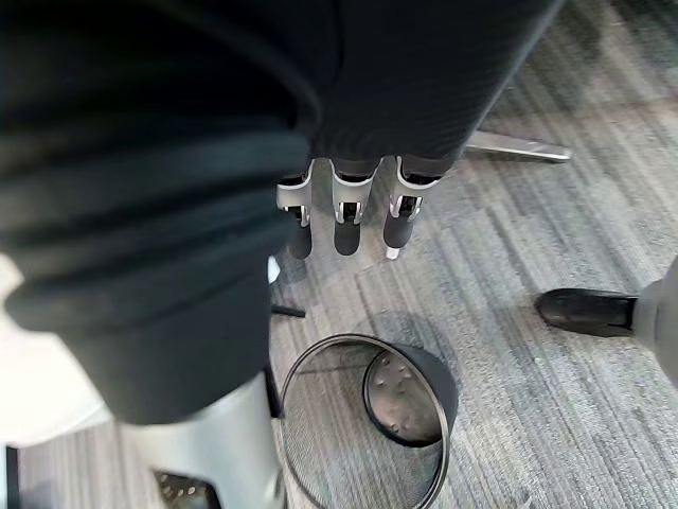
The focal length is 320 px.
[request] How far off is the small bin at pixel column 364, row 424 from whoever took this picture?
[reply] That's 61.5 cm.
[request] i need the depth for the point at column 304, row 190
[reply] I'd say 13.0 cm.
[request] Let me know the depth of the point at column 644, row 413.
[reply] Maybe 44.9 cm.
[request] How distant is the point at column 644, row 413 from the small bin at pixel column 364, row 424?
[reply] approx 42.8 cm
